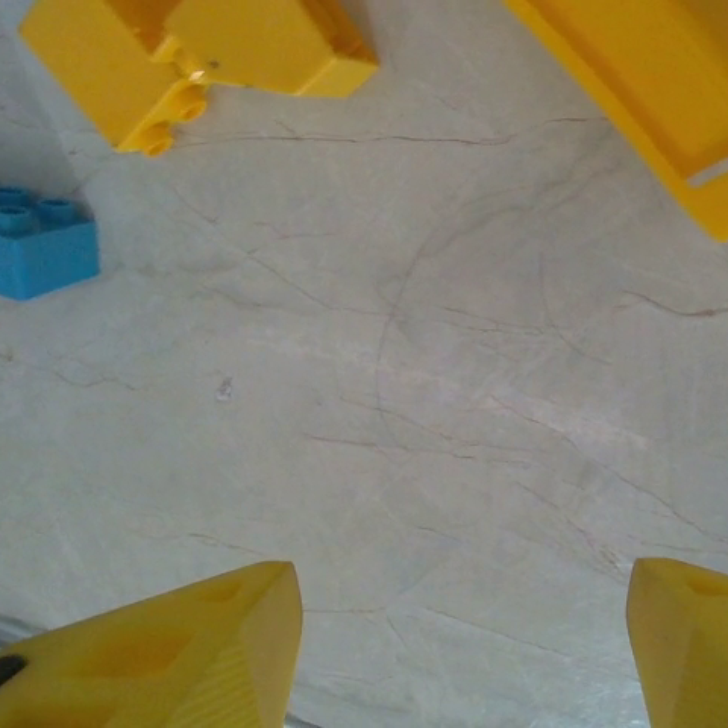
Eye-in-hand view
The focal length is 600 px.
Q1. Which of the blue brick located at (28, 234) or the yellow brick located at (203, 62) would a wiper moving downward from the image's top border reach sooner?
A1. The yellow brick

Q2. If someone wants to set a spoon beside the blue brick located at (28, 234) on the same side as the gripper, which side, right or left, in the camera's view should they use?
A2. Right

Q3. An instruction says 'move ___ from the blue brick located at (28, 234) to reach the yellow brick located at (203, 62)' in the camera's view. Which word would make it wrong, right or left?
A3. Left

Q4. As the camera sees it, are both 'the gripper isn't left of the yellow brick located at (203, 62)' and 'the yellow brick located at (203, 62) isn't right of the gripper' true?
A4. Yes

